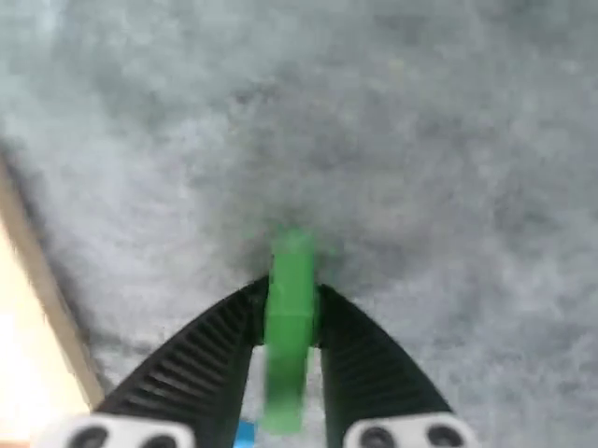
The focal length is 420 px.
1. depth from camera for the surface at (555,50)
[millimeters] Leave out the unit.
85
2. What distance is there between the surface at (555,50) and the surface at (441,324)? [millimeters] Leave out the unit.
76
3. Distance, the surface at (305,226) to the surface at (142,95)? [millimeters] Leave out the unit.
49
4. Which would the camera see as farther away: the surface at (441,324) or the surface at (525,90)?
surface at (441,324)
5. Where along the depth axis is the surface at (305,226), counting from the camera? [millimeters] Leave out the unit.
109
6. How far does the surface at (371,62) lie from the point of view of this shot? [millimeters] Leave out the unit.
89
7. Estimate how far from the lens the surface at (51,71) is. [millimeters] Leave out the unit.
93
8. How far away does the surface at (142,95) sit from the point where this was shot? [millimeters] Leave out the unit.
95
